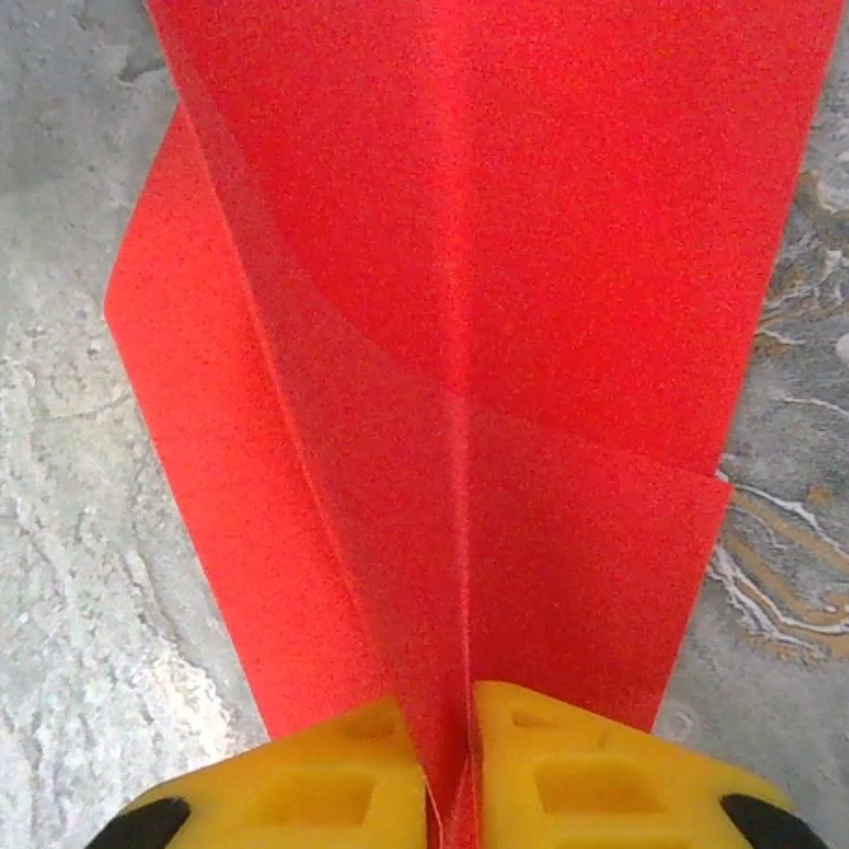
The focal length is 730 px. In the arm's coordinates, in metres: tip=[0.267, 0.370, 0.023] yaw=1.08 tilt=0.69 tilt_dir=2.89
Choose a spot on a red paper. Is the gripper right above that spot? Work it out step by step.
Red paper: at (496, 218)
Where the gripper would land: (456, 721)
Error right in the picture: about 0.008 m
Error up in the picture: about 0.068 m
Picture right, in the arm's axes = (cos(yaw), sin(yaw)) = (cos(1.08), sin(1.08)) = (0.471, 0.882)
Picture up, in the arm's axes = (-sin(yaw), cos(yaw)) = (-0.882, 0.471)
Move = error right * picture right + error up * picture up = 0.008 * (0.471, 0.882) + 0.068 * (-0.882, 0.471) = (-0.056, 0.039) m
New position = tip + move = (0.267, 0.370) + (-0.056, 0.039) = (0.211, 0.409) m
Length of the move = sqrt((-0.056)^2 + 0.039^2) = 0.068 m
Lined up (within 0.02 m)? 0.068 >= 0.02, so no
